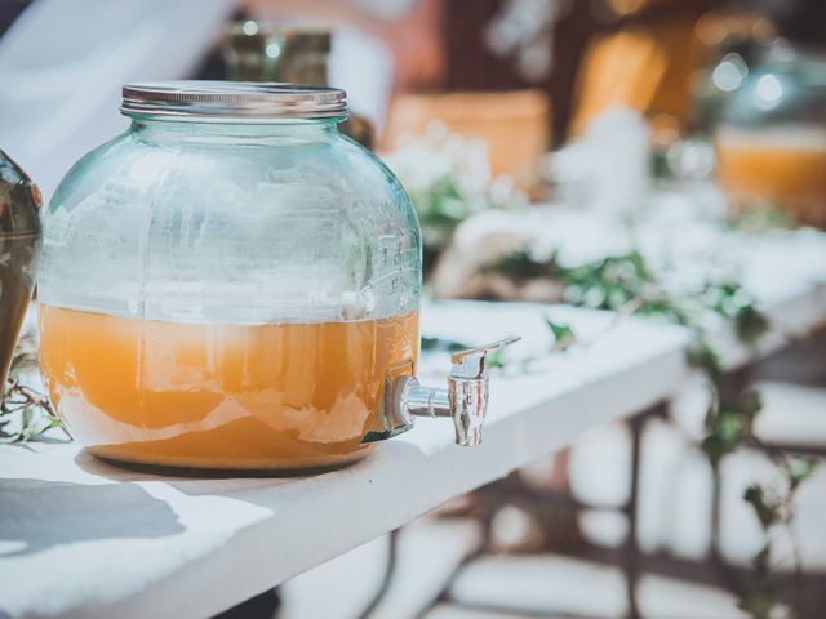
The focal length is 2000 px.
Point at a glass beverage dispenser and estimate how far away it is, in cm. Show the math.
Position in the image: (238, 286)
Edges: (67, 174), (478, 441)
Apparent size = sqrt((478 - 67)^2 + (441 - 174)^2) = 490 px
True size: about 26.9 cm
Distance = focal length * true size / apparent size = 2000 * 26.9 / 490 = 109.8 cm
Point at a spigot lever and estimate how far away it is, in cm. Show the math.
Position in the image: (454, 396)
Edges: (402, 422), (520, 338)
Apparent size = sqrt((520 - 402)^2 + (422 - 338)^2) = 145 px
True size: about 8.2 cm
Distance = focal length * true size / apparent size = 2000 * 8.2 / 145 = 113.1 cm
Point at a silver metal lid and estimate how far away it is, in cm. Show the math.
Position in the image: (234, 101)
Edges: (125, 98), (345, 103)
Apparent size = sqrt((345 - 125)^2 + (103 - 98)^2) = 220 px
True size: about 12.1 cm
Distance = focal length * true size / apparent size = 2000 * 12.1 / 220 = 110.0 cm
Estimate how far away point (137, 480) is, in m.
1.099
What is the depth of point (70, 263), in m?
1.113
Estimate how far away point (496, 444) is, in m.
1.278
